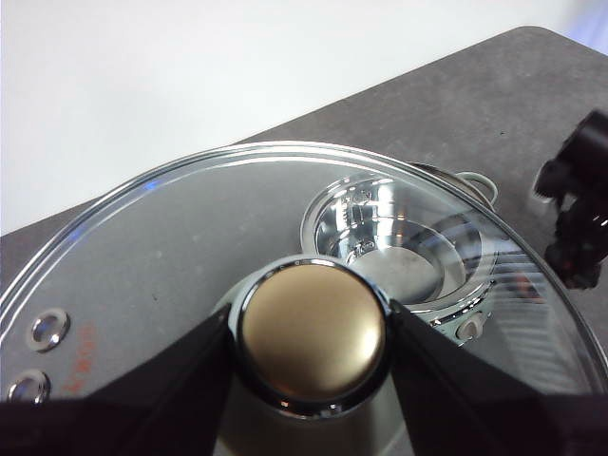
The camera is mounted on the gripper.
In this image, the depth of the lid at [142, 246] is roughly 0.216 m.
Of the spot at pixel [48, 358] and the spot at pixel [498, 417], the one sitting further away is the spot at pixel [48, 358].
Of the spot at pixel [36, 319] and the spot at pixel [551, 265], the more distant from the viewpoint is the spot at pixel [551, 265].
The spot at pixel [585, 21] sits 1.164 m from the camera.
